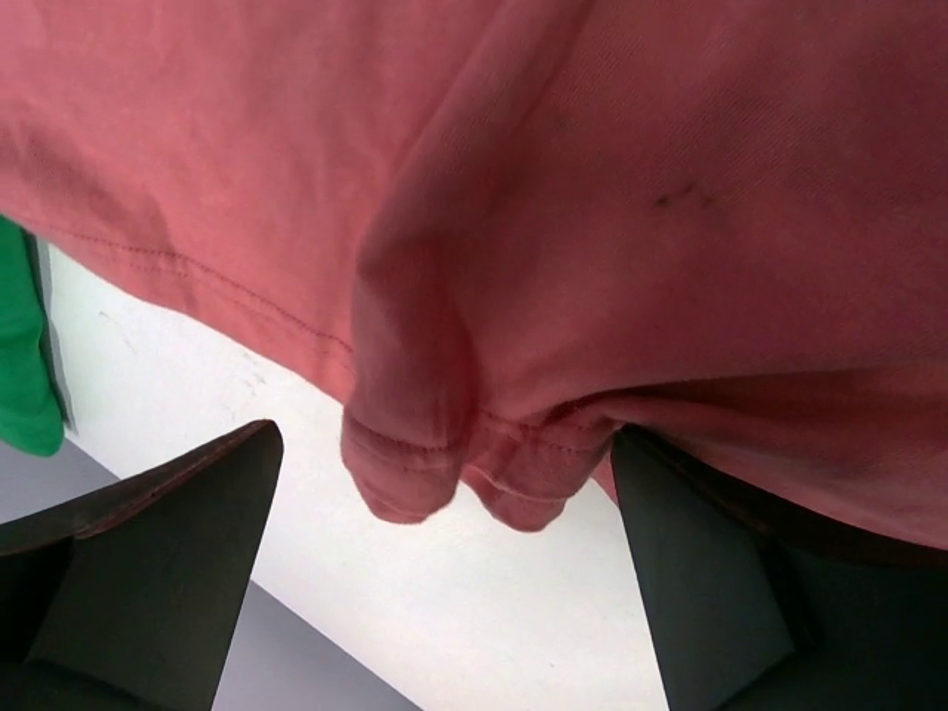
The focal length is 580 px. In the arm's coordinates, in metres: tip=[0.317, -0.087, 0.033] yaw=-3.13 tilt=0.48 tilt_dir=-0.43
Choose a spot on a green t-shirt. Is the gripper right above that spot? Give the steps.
Green t-shirt: at (31, 418)
Going straight down, the gripper lands at: (446, 430)
Offset right in the picture ≈ -0.261 m
Offset up in the picture ≈ -0.113 m (measured in the arm's xy plane; from this camera angle, the point appears above the landing spot)
Picture right, in the arm's axes = (cos(yaw), sin(yaw)) = (cos(-3.13), sin(-3.13)) = (-1.000, -0.012)
Picture up, in the arm's axes = (-sin(yaw), cos(yaw)) = (0.012, -1.000)
Move = offset right × picture right + offset up × picture up = -0.261 × (-1.000, -0.012) + (-0.113) × (0.012, -1.000) = (0.260, 0.116) m
New position = tip + move = (0.317, -0.087) + (0.260, 0.116) = (0.577, 0.029) m
Length of the move = √(0.260² + 0.116²) = 0.285 m
Lined up (within 0.02 m)? 0.285 ≥ 0.02, so no
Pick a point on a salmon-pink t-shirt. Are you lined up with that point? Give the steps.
Salmon-pink t-shirt: at (528, 225)
Going straight down, the gripper lands at: (446, 430)
Offset right in the picture ≈ 0.018 m
Offset up in the picture ≈ 0.060 m
Picture right, in the arm's axes = (cos(yaw), sin(yaw)) = (cos(-3.13), sin(-3.13)) = (-1.000, -0.012)
Picture up, in the arm's axes = (-sin(yaw), cos(yaw)) = (0.012, -1.000)
Move = offset right × picture right + offset up × picture up = 0.018 × (-1.000, -0.012) + 0.060 × (0.012, -1.000) = (-0.017, -0.060) m
New position = tip + move = (0.317, -0.087) + (-0.017, -0.060) = (0.300, -0.147) m
Length of the move = √((-0.017)² + (-0.060)²) = 0.062 m
Lined up (within 0.02 m)? 0.062 ≥ 0.02, so no
